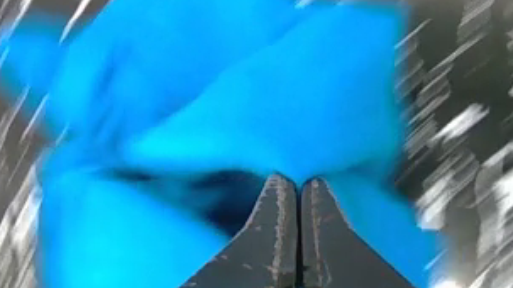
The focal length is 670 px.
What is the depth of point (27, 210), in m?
0.426
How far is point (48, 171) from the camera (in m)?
0.424
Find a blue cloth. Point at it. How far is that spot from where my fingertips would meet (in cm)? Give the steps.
Where the fingertips would meet: pixel (298, 194), depth: about 14.9 cm
Blue cloth: pixel (207, 83), depth: about 40.7 cm
Ahead = object depth - fingertip depth = 40.7 - 14.9 = 25.8 cm
Right of the fingertips: about -5.9 cm
Down from the fingertips: about -3.4 cm
Distance = sqrt(ahead^2 + right^2 + down^2) = sqrt(25.8^2 + (-5.9)^2 + (-3.4)^2) = 26.7 cm
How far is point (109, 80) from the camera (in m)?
0.421
